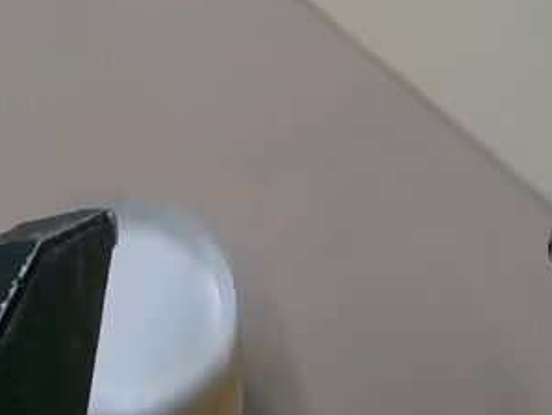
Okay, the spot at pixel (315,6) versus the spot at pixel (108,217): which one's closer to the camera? The spot at pixel (108,217).
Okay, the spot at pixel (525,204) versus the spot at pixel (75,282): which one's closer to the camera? The spot at pixel (75,282).
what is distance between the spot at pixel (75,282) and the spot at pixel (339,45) Approx. 239 millimetres.
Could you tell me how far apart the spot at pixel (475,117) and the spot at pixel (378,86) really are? Approx. 41 millimetres.
